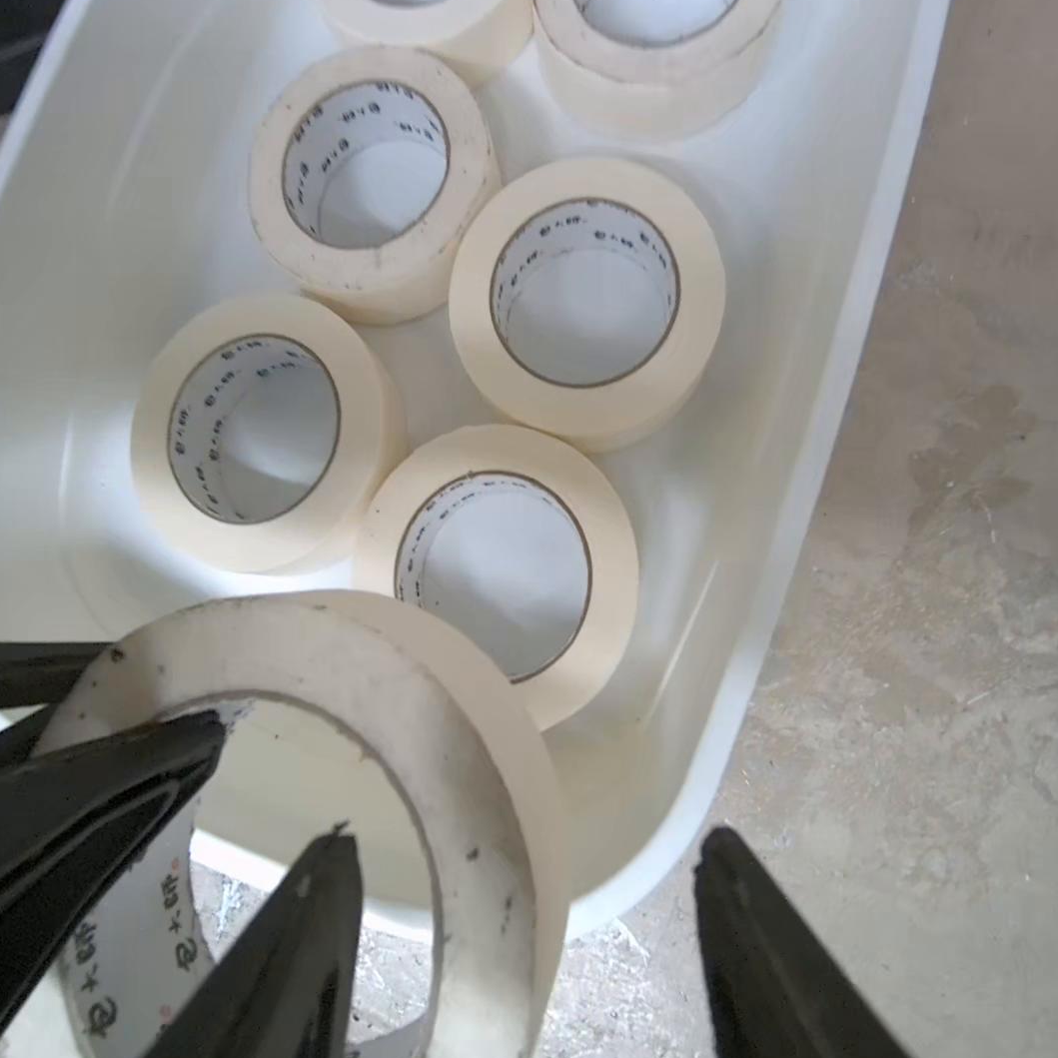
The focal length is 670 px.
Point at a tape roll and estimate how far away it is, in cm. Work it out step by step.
Pixel: (380, 99)
Edges: (311, 295), (429, 56)
Apparent span = √((429 - 311)² + (295 - 56)²) = 267 px
Actual span ≈ 11.9 cm
Distance from the camera = focal length · actual span / apparent span = 670 · 11.9 / 267 = 29.9 cm
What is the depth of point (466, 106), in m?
0.306
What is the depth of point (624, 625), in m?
0.260
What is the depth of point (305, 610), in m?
0.130
